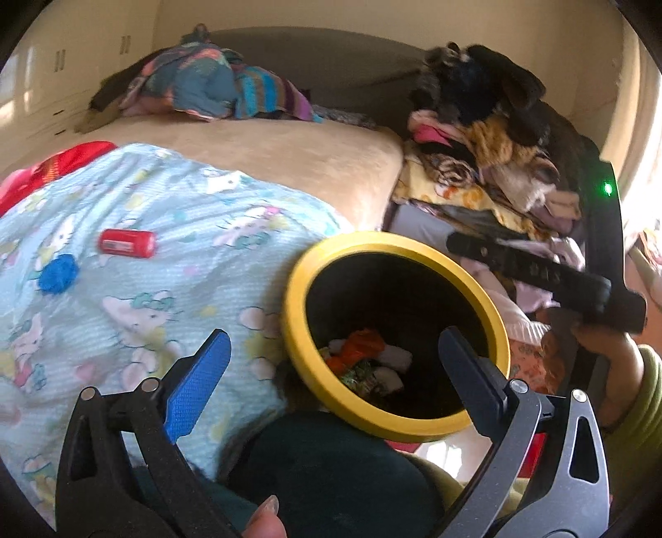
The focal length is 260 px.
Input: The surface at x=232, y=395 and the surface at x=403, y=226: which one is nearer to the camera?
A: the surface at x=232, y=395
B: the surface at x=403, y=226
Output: A
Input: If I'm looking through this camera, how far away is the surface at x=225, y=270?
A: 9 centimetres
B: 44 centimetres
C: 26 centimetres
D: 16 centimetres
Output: C
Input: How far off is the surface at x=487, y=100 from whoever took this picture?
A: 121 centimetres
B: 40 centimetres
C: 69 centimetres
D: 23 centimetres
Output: C
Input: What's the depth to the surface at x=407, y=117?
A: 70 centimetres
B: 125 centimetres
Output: B
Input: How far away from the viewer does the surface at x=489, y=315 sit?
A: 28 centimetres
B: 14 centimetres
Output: A
